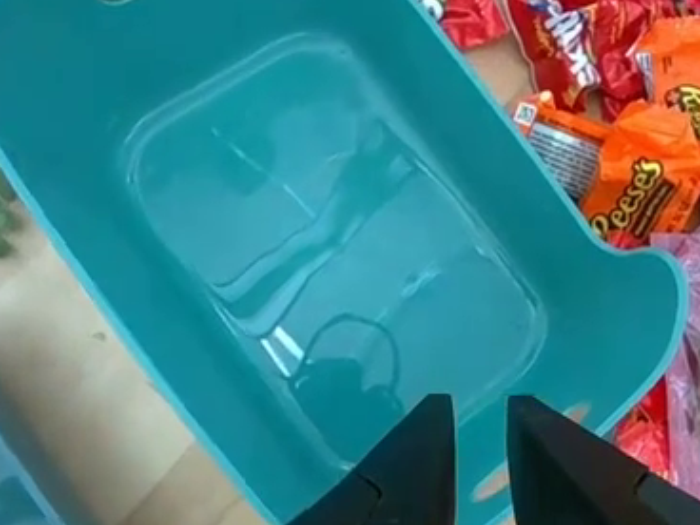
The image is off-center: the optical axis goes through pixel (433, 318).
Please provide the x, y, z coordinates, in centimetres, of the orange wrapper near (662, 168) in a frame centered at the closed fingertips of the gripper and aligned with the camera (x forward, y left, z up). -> (13.8, -8.2, 7.9)
